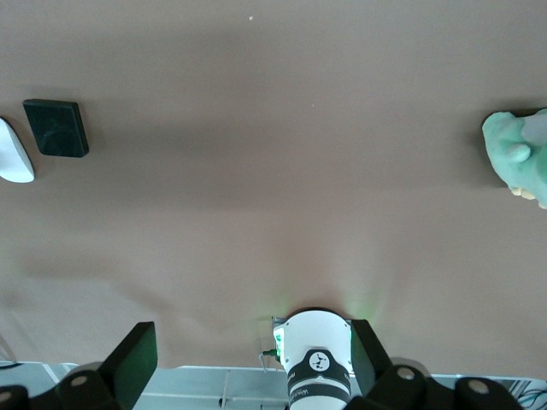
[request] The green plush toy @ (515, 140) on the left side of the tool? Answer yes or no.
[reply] No
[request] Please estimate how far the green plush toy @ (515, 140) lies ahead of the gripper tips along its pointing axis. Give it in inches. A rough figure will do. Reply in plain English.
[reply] Something like 10 inches.
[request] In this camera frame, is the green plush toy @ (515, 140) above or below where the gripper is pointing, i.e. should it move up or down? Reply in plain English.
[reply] It has to go up to point at the green plush toy @ (515, 140).
